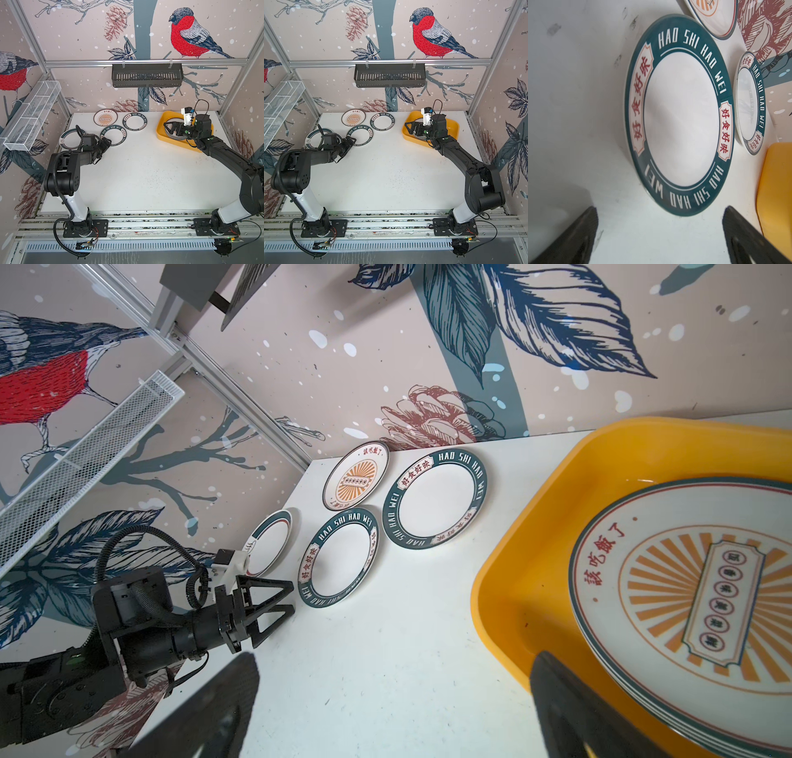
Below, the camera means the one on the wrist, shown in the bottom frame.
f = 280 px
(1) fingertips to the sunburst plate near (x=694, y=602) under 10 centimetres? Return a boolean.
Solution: false
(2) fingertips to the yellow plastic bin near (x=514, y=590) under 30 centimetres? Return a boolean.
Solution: true
